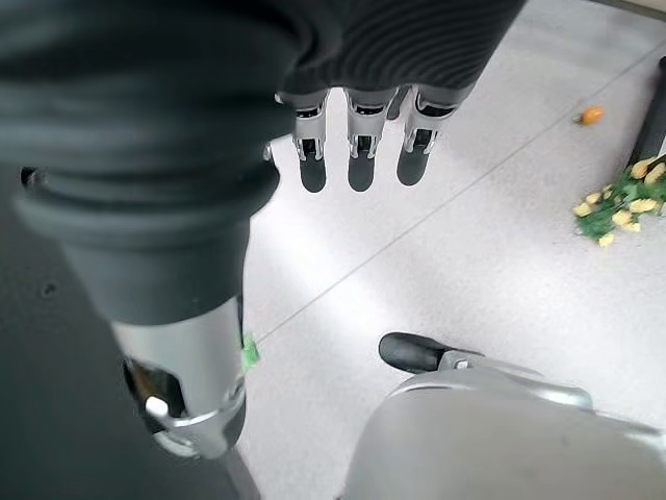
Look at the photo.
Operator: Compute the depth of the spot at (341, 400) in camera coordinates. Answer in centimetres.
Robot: 57.5 cm
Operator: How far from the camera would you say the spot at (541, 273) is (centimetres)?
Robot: 56.1 cm
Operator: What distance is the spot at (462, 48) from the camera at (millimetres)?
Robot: 81 mm
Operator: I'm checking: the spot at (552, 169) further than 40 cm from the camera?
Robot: yes
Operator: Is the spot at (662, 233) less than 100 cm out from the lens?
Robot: yes
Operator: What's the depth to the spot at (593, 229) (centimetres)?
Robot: 55.1 cm
